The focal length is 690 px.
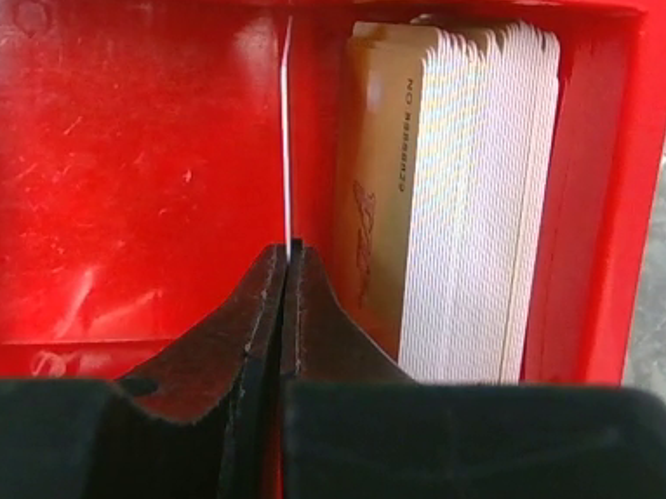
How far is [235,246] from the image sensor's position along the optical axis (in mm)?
198

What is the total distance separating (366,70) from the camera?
0.168 m

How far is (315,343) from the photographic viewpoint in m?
0.094

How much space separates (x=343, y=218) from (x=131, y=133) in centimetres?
6.3

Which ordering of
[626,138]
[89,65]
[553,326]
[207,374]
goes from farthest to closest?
[89,65] > [553,326] > [626,138] > [207,374]

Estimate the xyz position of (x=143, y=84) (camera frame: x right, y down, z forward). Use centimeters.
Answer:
(-5.1, -4.4, 17.9)

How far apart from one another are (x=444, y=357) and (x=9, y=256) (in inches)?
4.75

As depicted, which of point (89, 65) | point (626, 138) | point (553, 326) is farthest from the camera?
point (89, 65)

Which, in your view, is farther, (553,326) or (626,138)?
(553,326)

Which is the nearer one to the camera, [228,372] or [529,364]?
[228,372]

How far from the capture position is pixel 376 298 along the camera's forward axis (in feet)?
0.551

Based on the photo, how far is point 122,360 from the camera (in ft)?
0.652

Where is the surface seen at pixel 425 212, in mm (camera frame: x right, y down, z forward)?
(20, -8, 147)

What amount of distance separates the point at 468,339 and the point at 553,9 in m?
0.074

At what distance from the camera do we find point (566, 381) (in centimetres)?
15.1

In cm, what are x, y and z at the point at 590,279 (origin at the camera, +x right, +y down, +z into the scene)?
(5.2, 0.6, 14.0)

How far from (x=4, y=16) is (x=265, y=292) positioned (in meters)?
0.112

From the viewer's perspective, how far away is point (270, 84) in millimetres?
185

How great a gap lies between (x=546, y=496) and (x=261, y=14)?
167 mm

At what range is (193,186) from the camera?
0.625 feet

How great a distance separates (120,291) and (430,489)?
0.177 m

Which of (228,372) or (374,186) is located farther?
(374,186)

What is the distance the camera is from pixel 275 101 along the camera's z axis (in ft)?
0.613
